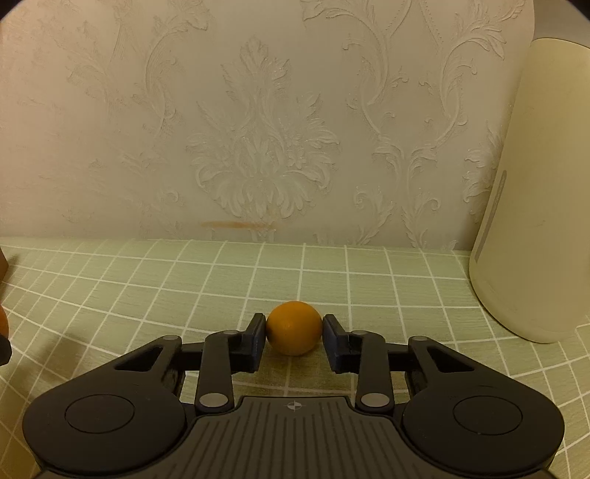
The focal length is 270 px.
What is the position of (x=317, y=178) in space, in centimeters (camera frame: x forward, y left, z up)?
(24.3, -2.1, 6.9)

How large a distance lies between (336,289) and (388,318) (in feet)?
0.150

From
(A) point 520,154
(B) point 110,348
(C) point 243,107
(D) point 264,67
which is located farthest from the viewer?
(C) point 243,107

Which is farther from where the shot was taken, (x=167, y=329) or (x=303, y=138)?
(x=303, y=138)

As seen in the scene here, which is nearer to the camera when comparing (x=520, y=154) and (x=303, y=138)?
(x=520, y=154)

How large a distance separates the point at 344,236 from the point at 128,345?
0.218 m

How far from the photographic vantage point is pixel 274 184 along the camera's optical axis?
250 millimetres

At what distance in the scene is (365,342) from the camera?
9.1 cm

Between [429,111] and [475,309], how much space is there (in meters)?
0.169

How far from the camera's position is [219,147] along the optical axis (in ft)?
0.763

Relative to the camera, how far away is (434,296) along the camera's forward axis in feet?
0.650

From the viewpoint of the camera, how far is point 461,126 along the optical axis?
195 millimetres

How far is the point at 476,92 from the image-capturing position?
0.566 ft

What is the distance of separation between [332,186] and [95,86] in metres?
0.274

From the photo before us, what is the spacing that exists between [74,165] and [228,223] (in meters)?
0.219

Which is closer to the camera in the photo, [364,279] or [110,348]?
[110,348]

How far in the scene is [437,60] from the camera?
165 mm

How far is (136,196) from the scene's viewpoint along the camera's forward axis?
26.8 cm

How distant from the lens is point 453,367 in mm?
72

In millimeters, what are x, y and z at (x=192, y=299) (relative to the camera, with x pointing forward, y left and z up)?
(200, 78, -33)

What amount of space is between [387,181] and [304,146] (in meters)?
0.082

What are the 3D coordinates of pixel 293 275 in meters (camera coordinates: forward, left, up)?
(0.221, 0.000, -0.016)

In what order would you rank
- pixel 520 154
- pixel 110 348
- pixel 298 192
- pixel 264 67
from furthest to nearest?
pixel 298 192, pixel 264 67, pixel 110 348, pixel 520 154
